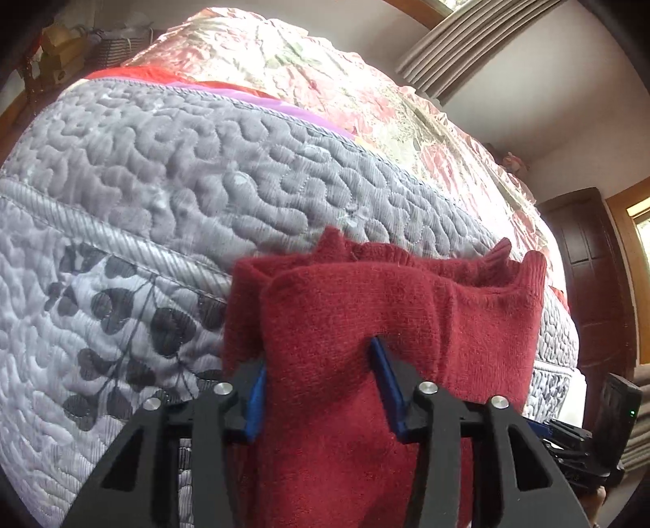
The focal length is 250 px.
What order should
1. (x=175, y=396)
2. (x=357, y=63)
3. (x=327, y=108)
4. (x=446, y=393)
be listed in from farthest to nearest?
(x=357, y=63)
(x=327, y=108)
(x=175, y=396)
(x=446, y=393)

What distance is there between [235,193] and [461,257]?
0.190m

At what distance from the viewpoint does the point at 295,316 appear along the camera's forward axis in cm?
10.5

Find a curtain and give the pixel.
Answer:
(455, 49)

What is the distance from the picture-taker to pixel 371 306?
117 mm

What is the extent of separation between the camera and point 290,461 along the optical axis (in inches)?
3.32

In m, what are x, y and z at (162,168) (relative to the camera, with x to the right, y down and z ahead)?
(-0.104, -0.068, 0.123)

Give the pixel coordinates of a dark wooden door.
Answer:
(589, 284)

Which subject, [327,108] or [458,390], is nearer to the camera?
[458,390]

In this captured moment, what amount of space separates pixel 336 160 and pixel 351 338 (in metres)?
0.137

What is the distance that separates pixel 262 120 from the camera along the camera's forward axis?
0.161 meters

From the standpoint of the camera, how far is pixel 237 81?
43.2cm

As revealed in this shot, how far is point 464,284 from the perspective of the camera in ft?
0.583

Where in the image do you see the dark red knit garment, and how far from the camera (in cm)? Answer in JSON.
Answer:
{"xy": [366, 325], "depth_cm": 11.3}

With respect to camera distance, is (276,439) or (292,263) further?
(292,263)

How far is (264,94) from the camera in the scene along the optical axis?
0.452m

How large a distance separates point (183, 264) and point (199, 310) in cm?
2.8

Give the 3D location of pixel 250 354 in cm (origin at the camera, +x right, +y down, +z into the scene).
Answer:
(-3.8, 4.2, 12.1)

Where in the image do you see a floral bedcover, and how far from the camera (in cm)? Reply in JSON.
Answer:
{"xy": [325, 81], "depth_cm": 56.8}

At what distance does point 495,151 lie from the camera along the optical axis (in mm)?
1308

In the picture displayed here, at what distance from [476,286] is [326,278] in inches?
5.77

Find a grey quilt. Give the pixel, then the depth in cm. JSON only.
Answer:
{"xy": [163, 171], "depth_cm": 12.4}
